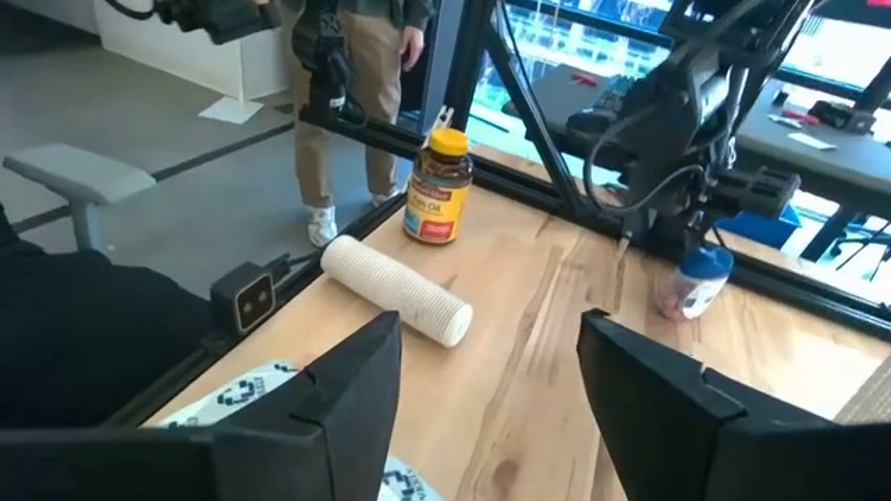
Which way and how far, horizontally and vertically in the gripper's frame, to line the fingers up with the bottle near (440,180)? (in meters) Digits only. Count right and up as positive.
-0.027, -0.051

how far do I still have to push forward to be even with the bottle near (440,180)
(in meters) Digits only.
0.424

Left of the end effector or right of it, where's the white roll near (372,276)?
left

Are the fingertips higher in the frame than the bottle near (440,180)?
no

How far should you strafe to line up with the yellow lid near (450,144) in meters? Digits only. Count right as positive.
-0.015

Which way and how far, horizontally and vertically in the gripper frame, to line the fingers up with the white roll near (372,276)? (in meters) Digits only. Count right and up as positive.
-0.092, -0.124

